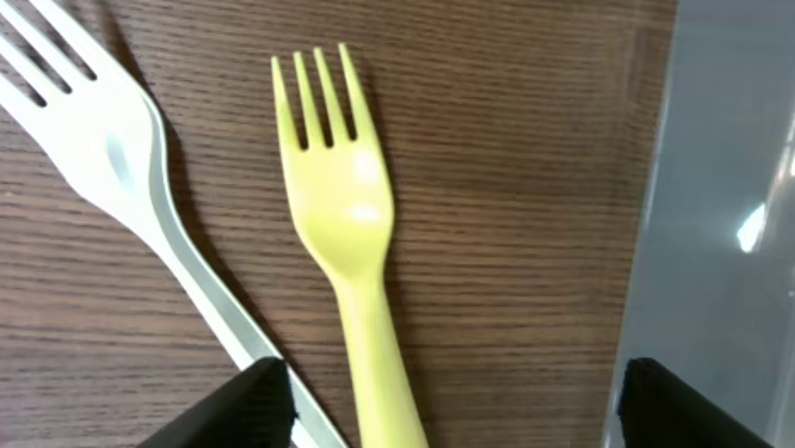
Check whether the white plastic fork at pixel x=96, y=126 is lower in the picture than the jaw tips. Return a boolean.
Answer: False.
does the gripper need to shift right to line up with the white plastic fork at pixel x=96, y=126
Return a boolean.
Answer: False
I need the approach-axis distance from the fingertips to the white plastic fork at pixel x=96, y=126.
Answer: Something like 2.1in.
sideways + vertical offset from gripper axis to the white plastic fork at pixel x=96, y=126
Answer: It's 3.4in to the left and 1.1in up in the gripper's frame.
